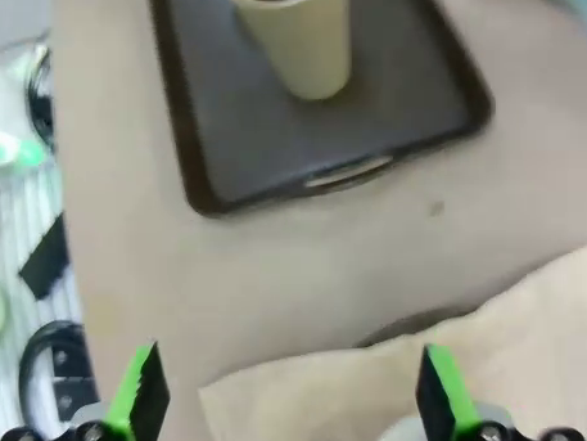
Work out how much farther the spot at pixel <84, 250> lies from the camera than the spot at pixel <541, 256> does.

approx. 8.6 centimetres

Work out how much farther the spot at pixel <152, 210> lies from the camera than the spot at pixel <419, 334> does.

approx. 8.0 centimetres

The spot at pixel <343, 239> — depth?

approx. 39.3 centimetres

What depth does the camera see the spot at pixel <578, 75> at?

approx. 38.6 centimetres

